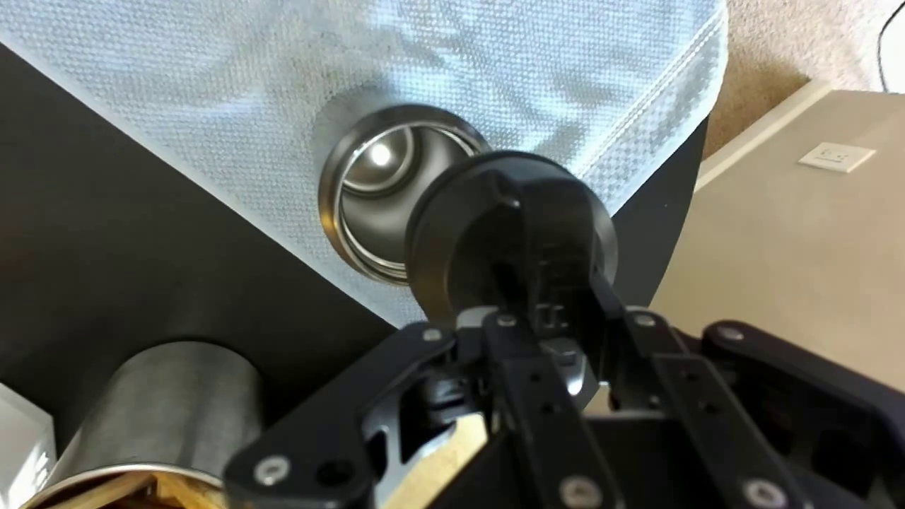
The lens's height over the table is 422 mm.
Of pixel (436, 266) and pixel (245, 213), pixel (436, 266) is higher.
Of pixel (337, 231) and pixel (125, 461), pixel (125, 461) is lower.
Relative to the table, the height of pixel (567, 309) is 298 mm.
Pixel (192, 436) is 111 mm above the table.
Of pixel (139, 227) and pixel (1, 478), pixel (139, 227) is lower.
